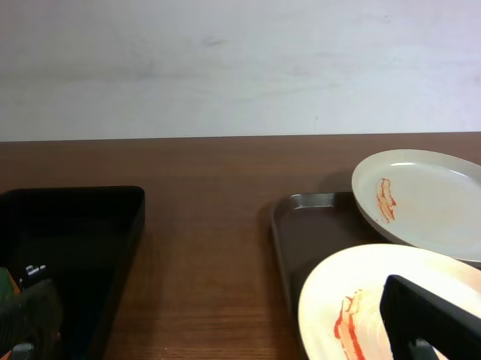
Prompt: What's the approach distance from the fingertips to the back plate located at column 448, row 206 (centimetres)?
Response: Approx. 27.0 cm.

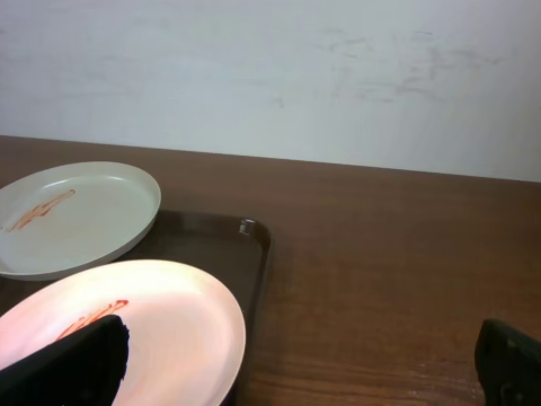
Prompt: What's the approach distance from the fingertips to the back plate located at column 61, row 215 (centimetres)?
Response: Approx. 29.7 cm.

